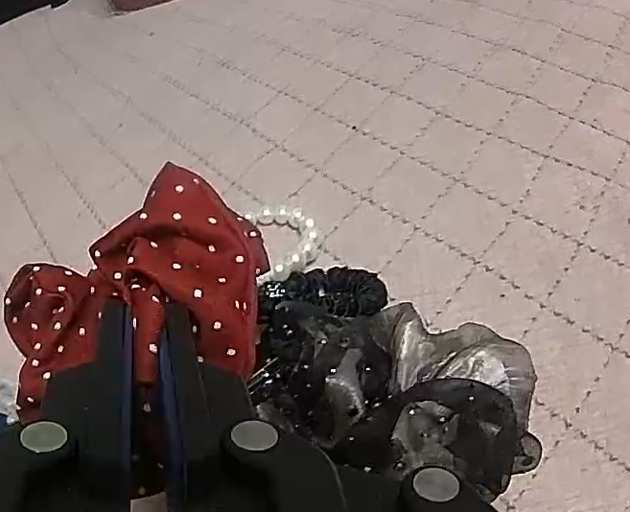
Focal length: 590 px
Input: Which is nearer in depth, the point at (x=102, y=390) or the point at (x=614, y=251)?
Output: In the depth comparison of the point at (x=102, y=390) and the point at (x=614, y=251), the closer one is the point at (x=102, y=390).
Input: How far back from the lens is the point at (x=441, y=204)? No need to be exact.
Output: The estimated depth of the point at (x=441, y=204) from the camera is 27 centimeters.
Input: Which is at a greater distance from the camera, the point at (x=159, y=67) or the point at (x=104, y=313)?
Output: Ranking the point at (x=159, y=67) and the point at (x=104, y=313) by depth, the farther comes out as the point at (x=159, y=67).
Input: What's the range from the camera to the point at (x=237, y=168)? No need to be exact.
Output: The picture puts the point at (x=237, y=168) at a depth of 32 centimeters.
Input: What distance is the point at (x=101, y=161) from the camera at? No need to be exact.
Output: Measured from the camera, the point at (x=101, y=161) is 36 centimeters away.
